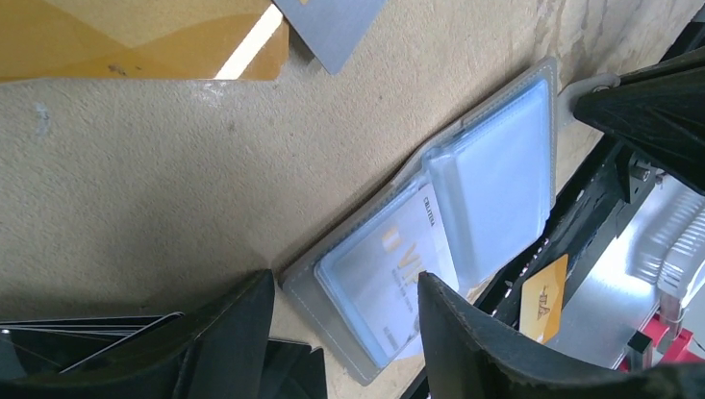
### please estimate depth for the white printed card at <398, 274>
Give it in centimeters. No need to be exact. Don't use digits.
Eighteen centimetres

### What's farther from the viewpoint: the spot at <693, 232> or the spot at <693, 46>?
The spot at <693, 232>

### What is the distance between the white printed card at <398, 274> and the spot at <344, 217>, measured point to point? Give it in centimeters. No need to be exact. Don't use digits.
Four centimetres

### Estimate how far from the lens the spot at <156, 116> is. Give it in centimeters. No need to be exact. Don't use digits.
Eleven centimetres

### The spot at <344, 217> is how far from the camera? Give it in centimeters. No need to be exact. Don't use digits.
Sixteen centimetres

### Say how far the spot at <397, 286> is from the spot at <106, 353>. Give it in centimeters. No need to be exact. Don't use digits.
Thirteen centimetres

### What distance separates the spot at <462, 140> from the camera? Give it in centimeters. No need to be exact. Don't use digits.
Seventeen centimetres

